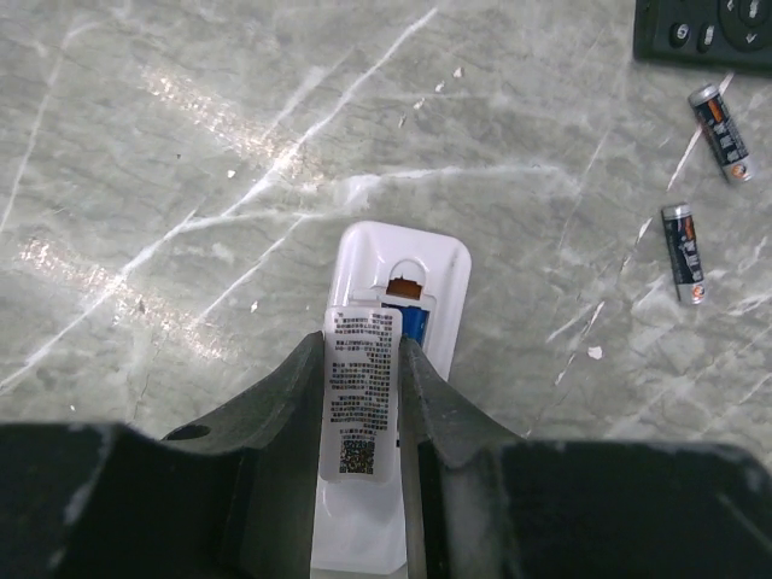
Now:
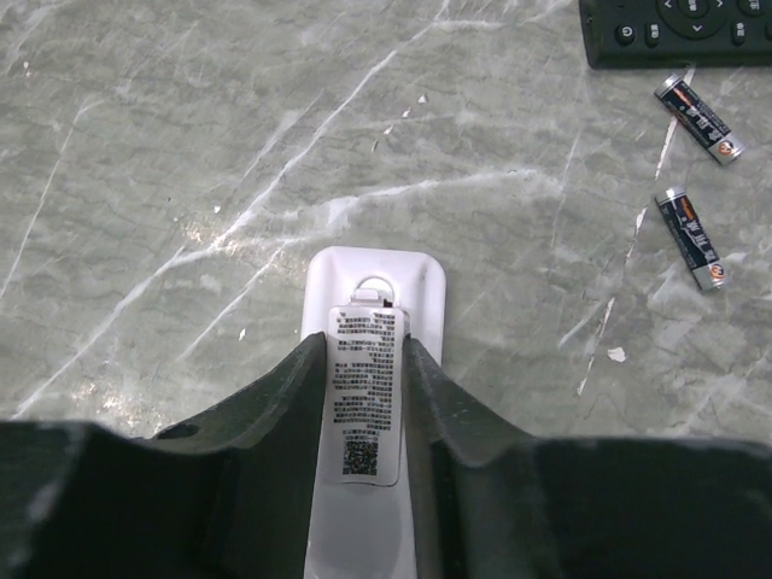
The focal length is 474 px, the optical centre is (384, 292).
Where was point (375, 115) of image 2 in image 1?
[407, 84]
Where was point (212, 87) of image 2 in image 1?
[228, 25]
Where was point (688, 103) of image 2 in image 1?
[718, 118]
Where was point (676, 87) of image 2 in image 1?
[711, 100]
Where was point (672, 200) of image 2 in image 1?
[678, 219]
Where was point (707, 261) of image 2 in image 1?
[693, 280]
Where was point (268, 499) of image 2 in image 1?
on the gripper
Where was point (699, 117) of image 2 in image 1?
[723, 135]
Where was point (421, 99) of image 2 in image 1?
[457, 72]
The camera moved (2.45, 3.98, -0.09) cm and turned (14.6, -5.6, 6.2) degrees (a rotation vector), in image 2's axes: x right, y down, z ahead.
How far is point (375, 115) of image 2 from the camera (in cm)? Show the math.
Match in image 1: (407, 84)
Lens distortion: small
Corrected for the turn = (407, 84) rotated by (-14.6, 5.6, -6.2) degrees = (436, 212)
Disparity in y = 212 - 115 = 97 px
Pixels from centre = 212 - 292 = -80 px
Depth = (focal length * move down - pixels from centre * move ahead) / disparity = (474 * 3.98 - (-80) * (-0.09)) / 97 = (1886.52 - 7.2) / 97 = 1879.32 / 97 = 19.4 cm
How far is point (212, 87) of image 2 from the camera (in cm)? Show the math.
Match in image 1: (228, 25)
Lens distortion: small
Corrected for the turn = (228, 25) rotated by (-14.6, 5.6, -6.2) degrees = (272, 185)
Disparity in y = 185 - 87 = 98 px
Pixels from centre = 185 - 292 = -107 px
Depth = (focal length * move down - pixels from centre * move ahead) / disparity = (474 * 3.98 - (-107) * (-0.09)) / 98 = (1886.52 - 9.63) / 98 = 1876.89 / 98 = 19.2 cm
